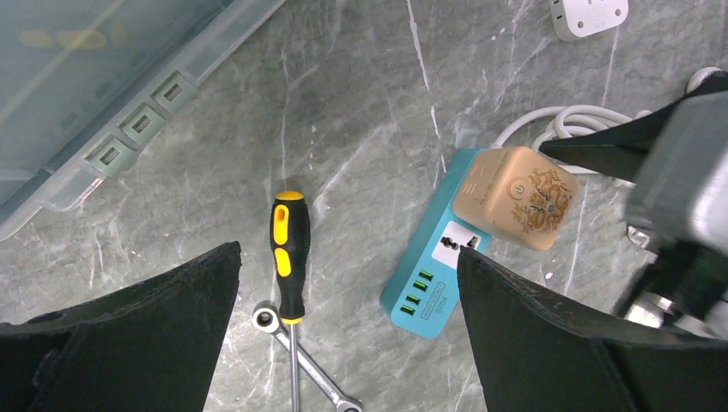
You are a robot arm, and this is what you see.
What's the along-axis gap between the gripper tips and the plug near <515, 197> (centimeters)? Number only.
7.4
